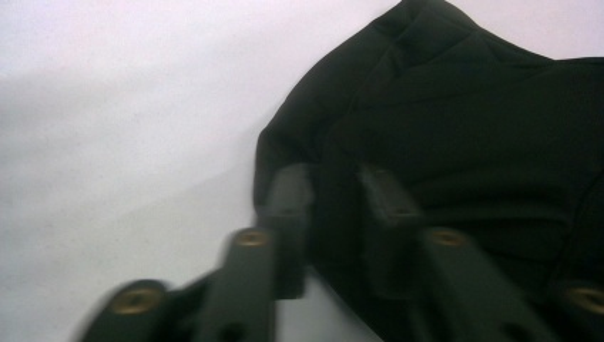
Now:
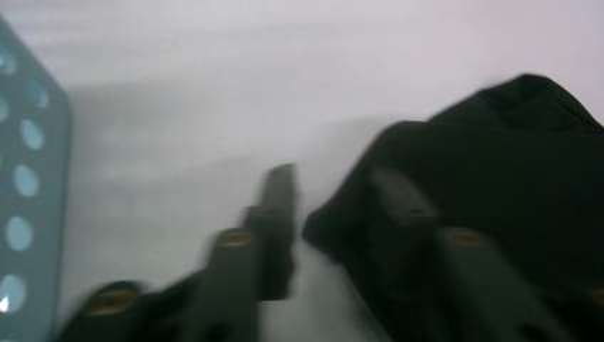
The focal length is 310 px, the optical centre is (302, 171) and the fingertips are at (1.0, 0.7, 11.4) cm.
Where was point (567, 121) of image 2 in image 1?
[456, 33]
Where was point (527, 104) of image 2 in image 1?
[414, 22]
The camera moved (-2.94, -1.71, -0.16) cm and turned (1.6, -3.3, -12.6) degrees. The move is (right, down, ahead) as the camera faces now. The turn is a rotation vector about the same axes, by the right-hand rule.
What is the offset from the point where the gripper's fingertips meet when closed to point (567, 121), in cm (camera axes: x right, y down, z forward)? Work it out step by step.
Match in image 1: (456, 33)
Lens distortion: small
Without the rotation = (456, 33) rotated by (-1.6, 3.3, 12.6) degrees = (503, 78)
Disparity in x = 503 − 567 = -64 px
Pixels from centre = 503 − 302 = 201 px
Depth = (focal length × move right − pixels from centre × move ahead) / disparity = (310 × (-2.94) − 201 × (-0.16)) / (-64) = (-911.4 − (-32.16)) / (-64) = -879.24 / (-64) = 13.7 cm
Right of the camera ≈ 11.9 cm
Down from the camera ≈ -2.2 cm
Offset = (right, down, depth) − fingertips = (11.9, -2.2, 13.7) − (1.0, 0.7, 11.4) = (10.9, -2.9, 2.3) cm
Would closing now pinch that exact spot? no
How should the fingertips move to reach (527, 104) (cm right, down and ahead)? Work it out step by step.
Match in image 1: (414, 22)
Lens distortion: small
Without the rotation = (414, 22) rotated by (-1.6, 3.3, 12.6) degrees = (463, 59)
Disparity in x = 463 − 527 = -64 px
Pixels from centre = 463 − 302 = 161 px
Depth = (focal length × move right − pixels from centre × move ahead) / disparity = (310 × (-2.94) − 161 × (-0.16)) / (-64) = (-911.4 − (-25.76)) / (-64) = -885.64 / (-64) = 13.8 cm
Right of the camera ≈ 10.2 cm
Down from the camera ≈ -3.0 cm
Offset = (right, down, depth) − fingertips = (10.2, -3.0, 13.8) − (1.0, 0.7, 11.4) = (9.2, -3.7, 2.4) cm
Would closing now pinch that exact spot? no
